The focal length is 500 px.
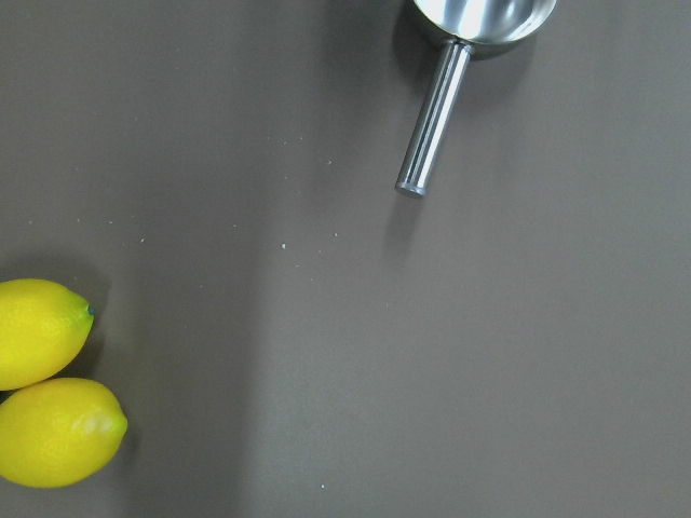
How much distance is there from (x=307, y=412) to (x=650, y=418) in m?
0.248

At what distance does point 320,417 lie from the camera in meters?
0.358

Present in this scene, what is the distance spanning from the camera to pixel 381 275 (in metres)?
0.352

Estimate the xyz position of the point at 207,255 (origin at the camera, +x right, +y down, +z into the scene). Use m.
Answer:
(-0.098, -0.002, 0.351)

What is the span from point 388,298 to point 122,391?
0.201 m

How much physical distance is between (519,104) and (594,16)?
77 mm

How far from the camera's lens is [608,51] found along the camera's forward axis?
341mm

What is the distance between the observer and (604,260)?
35.1 cm

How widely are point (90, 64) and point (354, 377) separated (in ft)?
0.932

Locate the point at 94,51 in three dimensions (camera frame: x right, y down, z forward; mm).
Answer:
(-172, -141, 340)

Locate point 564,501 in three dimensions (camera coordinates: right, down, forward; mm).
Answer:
(158, 178, 363)

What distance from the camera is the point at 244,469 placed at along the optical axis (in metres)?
0.361

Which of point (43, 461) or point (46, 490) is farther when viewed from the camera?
point (46, 490)

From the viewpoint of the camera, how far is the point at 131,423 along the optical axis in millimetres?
358

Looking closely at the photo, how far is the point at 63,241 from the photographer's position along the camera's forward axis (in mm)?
349

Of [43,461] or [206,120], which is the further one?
[206,120]

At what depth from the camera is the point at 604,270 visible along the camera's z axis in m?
0.352

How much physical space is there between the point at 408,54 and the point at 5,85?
27.8cm

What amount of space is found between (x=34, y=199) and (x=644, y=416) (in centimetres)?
46.0

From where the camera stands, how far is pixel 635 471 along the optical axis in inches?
14.25
